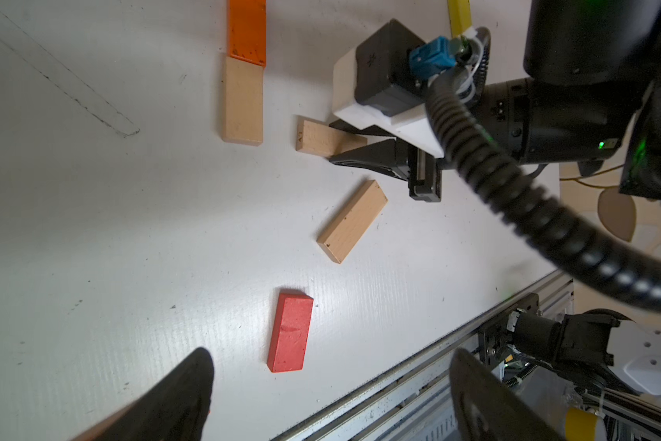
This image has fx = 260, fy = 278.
Please say distance from gripper finger tip until the red block at (287, 347). Say it as you would aloud.
Answer: Fifteen centimetres
Please say distance from gripper finger tip until the beige block at (243, 74). Say it as you would aloud.
Answer: Twenty centimetres
Please say distance from gripper finger tip until the orange block at (246, 9). Say it as you would aloud.
Answer: Twenty-four centimetres
